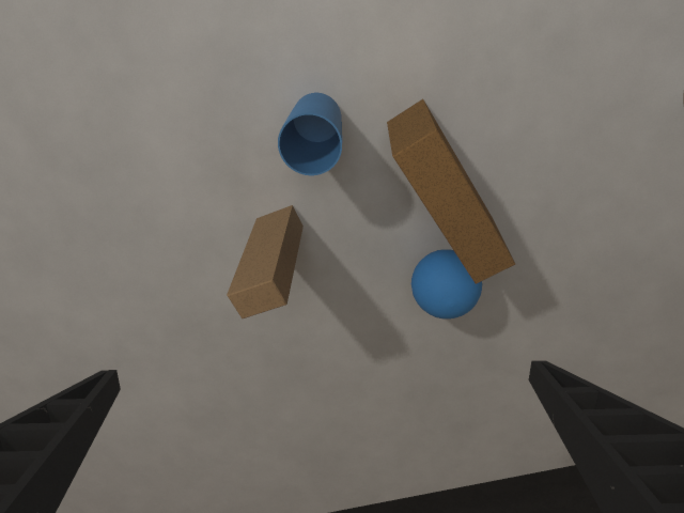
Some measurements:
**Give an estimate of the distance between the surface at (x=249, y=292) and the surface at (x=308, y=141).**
~12.5 centimeters

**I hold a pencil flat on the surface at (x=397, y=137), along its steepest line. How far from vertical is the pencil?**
~0 degrees

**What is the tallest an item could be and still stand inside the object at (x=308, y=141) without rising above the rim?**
~5.8 centimeters

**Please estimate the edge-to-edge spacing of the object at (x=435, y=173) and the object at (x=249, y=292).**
~9.9 centimeters

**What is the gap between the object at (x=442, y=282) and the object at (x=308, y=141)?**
~11.7 centimeters

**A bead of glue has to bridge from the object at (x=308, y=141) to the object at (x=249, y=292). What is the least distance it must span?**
~5.4 centimeters

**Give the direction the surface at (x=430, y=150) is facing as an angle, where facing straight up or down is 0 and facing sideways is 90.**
~0 degrees

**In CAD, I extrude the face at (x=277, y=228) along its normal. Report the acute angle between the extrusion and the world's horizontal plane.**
~0 degrees

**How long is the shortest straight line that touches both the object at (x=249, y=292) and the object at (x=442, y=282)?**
~9.6 centimeters

